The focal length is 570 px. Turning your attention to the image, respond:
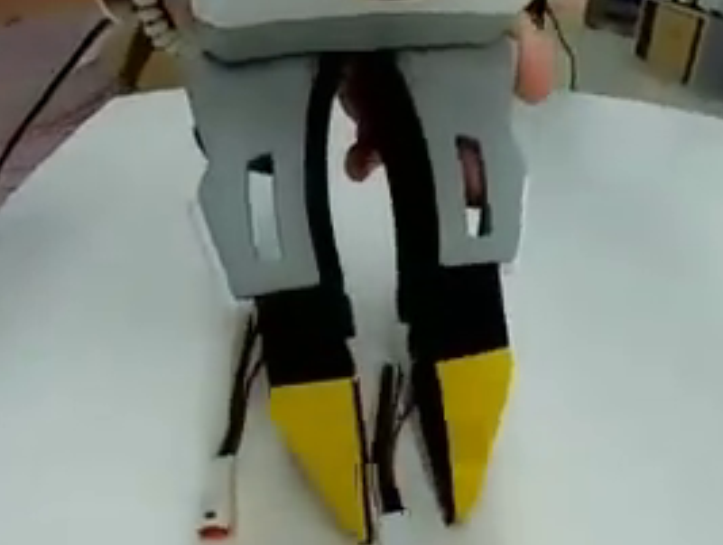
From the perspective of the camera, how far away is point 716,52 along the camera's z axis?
3700 millimetres

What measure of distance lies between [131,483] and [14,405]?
71mm

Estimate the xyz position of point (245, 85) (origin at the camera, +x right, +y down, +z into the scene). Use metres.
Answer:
(-0.029, -0.047, 0.136)

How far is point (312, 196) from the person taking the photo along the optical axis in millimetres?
144

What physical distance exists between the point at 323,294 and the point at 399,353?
84 mm

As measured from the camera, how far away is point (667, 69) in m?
4.061

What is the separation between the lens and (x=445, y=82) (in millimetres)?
141

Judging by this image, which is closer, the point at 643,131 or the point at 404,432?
the point at 404,432

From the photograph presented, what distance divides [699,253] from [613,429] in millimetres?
168

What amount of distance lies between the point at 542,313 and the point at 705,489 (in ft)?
0.338

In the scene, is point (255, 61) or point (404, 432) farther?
point (404, 432)

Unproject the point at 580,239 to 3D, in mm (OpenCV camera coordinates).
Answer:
(117, -21, 295)

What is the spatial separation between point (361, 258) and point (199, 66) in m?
0.151

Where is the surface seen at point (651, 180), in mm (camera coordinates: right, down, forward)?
(206, -75, 377)

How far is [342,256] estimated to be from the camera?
0.273 meters

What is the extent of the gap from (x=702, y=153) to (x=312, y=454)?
1.565 feet

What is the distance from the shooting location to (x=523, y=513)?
155mm

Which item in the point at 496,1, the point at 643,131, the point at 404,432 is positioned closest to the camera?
the point at 496,1

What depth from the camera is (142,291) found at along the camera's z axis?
25.1cm

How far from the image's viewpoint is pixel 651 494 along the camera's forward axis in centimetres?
15.8

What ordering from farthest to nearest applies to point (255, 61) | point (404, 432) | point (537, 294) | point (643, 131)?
1. point (643, 131)
2. point (537, 294)
3. point (404, 432)
4. point (255, 61)

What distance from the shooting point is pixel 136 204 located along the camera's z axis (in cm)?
32.7

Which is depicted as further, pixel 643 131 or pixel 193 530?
pixel 643 131
